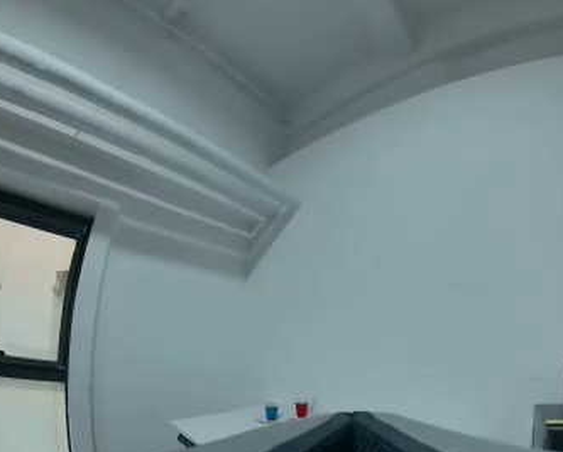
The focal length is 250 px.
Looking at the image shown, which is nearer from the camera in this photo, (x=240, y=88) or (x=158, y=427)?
(x=158, y=427)

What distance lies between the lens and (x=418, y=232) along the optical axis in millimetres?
1063

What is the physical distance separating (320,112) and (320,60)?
0.461m

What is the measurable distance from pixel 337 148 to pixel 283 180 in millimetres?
499

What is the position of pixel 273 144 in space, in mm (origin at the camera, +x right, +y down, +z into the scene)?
(-91, -749, 2445)

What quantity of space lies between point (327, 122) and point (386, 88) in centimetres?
55.3

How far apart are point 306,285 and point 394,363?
2.235 feet

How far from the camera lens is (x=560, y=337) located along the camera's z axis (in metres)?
0.474

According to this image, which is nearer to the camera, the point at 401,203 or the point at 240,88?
the point at 401,203

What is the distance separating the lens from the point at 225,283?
5.987 ft

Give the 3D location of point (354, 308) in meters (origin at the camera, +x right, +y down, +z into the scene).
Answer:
(0.345, 0.399, 1.155)

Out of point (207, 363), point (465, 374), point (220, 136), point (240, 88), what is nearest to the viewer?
point (465, 374)

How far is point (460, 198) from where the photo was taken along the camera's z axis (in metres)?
0.974

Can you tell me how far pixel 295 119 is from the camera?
2551mm

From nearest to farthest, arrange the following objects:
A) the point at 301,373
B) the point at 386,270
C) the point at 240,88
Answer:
the point at 386,270 < the point at 301,373 < the point at 240,88

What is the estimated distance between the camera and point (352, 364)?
1.041 metres

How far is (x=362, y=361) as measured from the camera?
1009mm

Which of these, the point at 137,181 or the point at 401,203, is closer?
the point at 401,203

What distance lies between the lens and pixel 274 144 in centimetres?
246.2

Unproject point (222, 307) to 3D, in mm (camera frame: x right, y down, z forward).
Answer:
(-426, 544, 1742)

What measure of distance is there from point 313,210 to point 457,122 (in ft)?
3.208

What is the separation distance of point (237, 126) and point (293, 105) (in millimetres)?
744

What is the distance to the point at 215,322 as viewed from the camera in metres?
1.668
